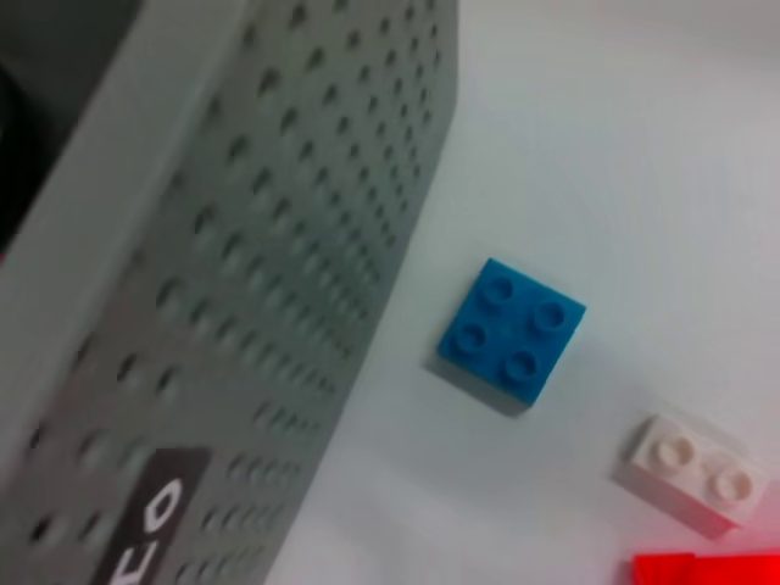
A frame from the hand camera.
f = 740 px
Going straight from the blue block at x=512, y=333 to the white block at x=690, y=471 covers 6 centimeters.
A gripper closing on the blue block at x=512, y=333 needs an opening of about 3 centimeters.
